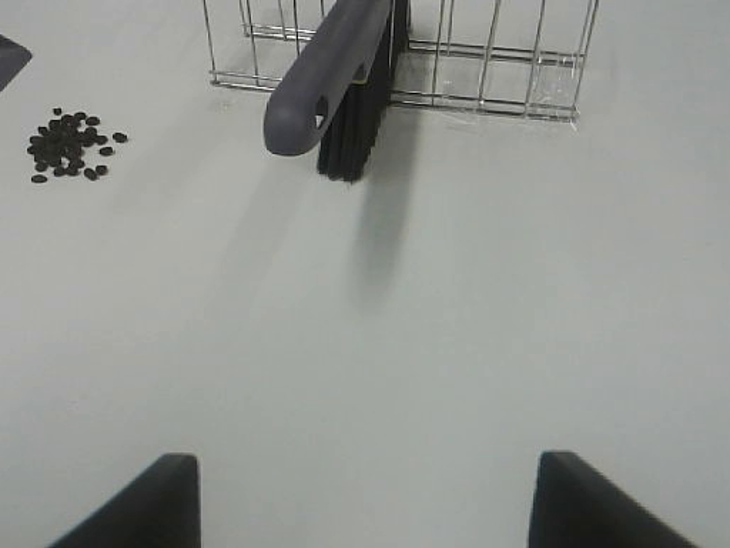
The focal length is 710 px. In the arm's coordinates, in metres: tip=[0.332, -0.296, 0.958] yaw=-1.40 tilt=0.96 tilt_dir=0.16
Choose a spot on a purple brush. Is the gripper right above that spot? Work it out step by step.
Purple brush: at (335, 72)
Spot straight below the gripper: below the image
Offset right in the image ≈ -0.007 m
Offset up in the image ≈ 0.282 m
Image right, in the arm's axes = (cos(yaw), sin(yaw)) = (cos(-1.40), sin(-1.40)) = (0.170, -0.985)
Image up, in the arm's axes = (-sin(yaw), cos(yaw)) = (0.985, 0.170)
Move = offset right × image right + offset up × image up = -0.007 × (0.170, -0.985) + 0.282 × (0.985, 0.170) = (0.277, 0.055) m
New position = tip + move = (0.332, -0.296) + (0.277, 0.055) = (0.609, -0.241) m
Distance to move = √(0.277² + 0.055²) = 0.282 m
Lined up (within 0.02 m)? 0.282 ≥ 0.02, so no
